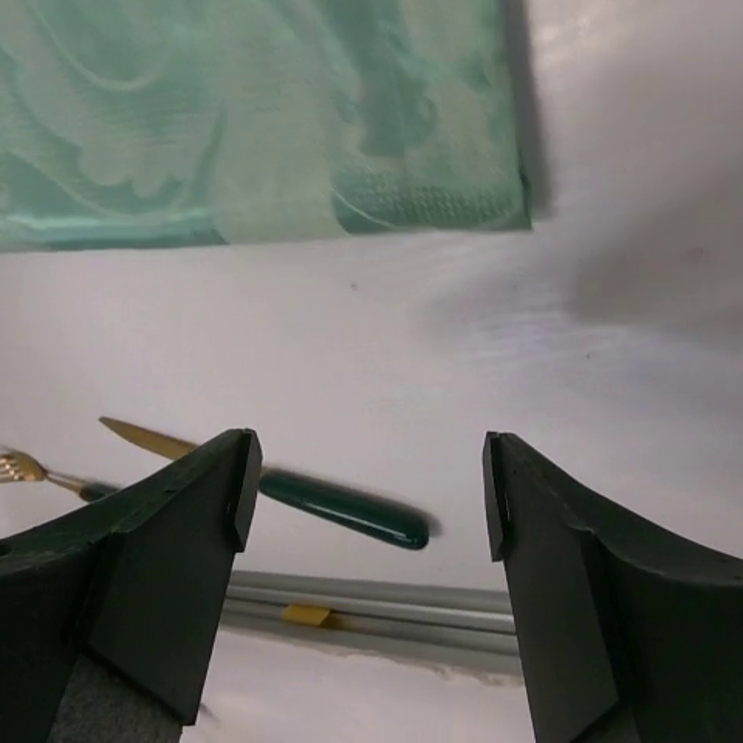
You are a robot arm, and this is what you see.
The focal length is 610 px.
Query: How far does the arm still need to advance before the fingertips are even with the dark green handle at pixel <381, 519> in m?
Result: 0.028 m in the pointing direction.
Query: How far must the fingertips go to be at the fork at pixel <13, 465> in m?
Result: 0.369 m, roughly.
